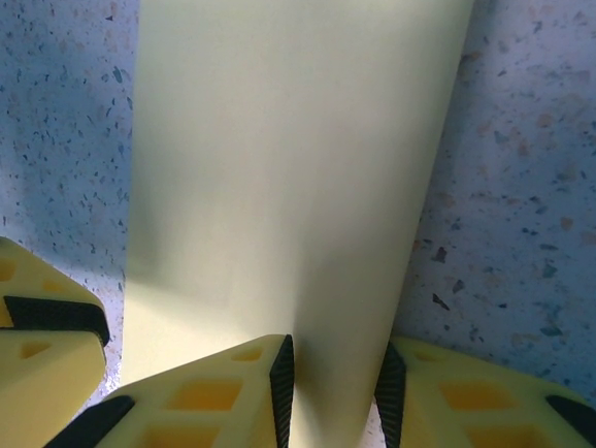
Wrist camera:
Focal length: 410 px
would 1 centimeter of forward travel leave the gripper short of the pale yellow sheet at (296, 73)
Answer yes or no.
yes

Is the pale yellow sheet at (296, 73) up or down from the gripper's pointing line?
up

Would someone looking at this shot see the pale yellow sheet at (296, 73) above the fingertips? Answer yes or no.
yes

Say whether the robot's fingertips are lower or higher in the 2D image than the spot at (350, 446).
higher

